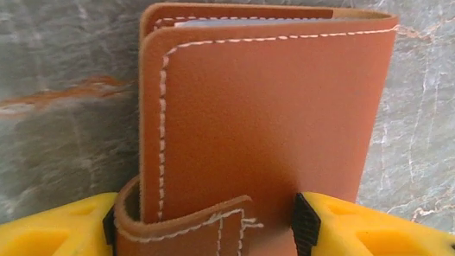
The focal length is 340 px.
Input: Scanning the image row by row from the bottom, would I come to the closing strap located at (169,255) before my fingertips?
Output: yes
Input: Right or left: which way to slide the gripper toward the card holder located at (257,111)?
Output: right
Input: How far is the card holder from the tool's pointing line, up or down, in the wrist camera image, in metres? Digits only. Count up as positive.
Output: 0.033
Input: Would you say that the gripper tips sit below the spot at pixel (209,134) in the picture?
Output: yes
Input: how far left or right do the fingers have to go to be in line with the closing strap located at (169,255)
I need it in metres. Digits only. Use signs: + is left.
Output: 0.009
